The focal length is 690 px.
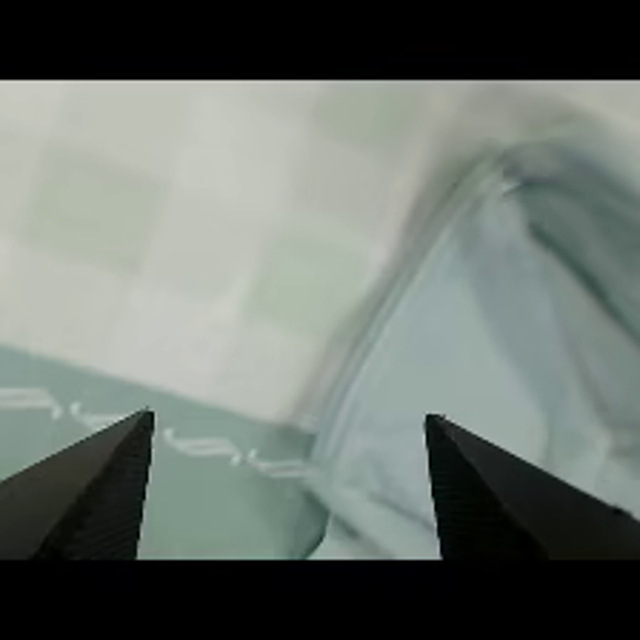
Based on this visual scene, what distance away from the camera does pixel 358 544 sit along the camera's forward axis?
0.31m

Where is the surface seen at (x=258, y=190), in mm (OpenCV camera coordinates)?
(-15, -52, 255)

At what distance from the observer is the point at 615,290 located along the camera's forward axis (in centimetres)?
31.0

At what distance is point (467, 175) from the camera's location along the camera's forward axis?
0.906 feet

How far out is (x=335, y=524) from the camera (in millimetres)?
302

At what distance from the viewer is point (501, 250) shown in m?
0.29

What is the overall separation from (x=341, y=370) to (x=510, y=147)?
0.371ft

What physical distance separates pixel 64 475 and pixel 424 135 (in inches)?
8.51

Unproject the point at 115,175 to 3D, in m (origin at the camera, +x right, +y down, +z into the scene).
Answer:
(-0.064, -0.055, 0.241)

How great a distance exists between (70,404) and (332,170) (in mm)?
133

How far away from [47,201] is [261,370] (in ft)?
0.33

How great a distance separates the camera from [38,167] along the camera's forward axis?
234mm

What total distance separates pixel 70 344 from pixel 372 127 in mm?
139

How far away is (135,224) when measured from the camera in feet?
0.81

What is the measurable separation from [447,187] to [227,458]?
0.463 ft

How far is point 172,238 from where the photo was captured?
25.1 cm

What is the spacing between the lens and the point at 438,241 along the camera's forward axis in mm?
279

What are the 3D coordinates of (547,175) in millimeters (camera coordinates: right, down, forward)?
(103, -64, 283)
